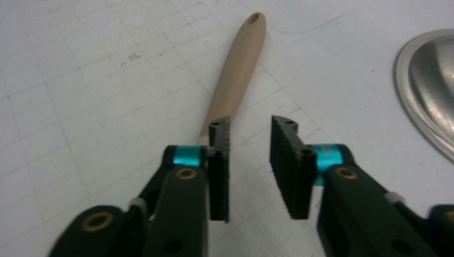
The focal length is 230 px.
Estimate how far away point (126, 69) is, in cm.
17.5
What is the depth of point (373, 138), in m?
0.152
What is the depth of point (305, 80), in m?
0.174
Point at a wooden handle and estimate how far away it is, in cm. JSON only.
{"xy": [241, 59], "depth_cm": 16.6}
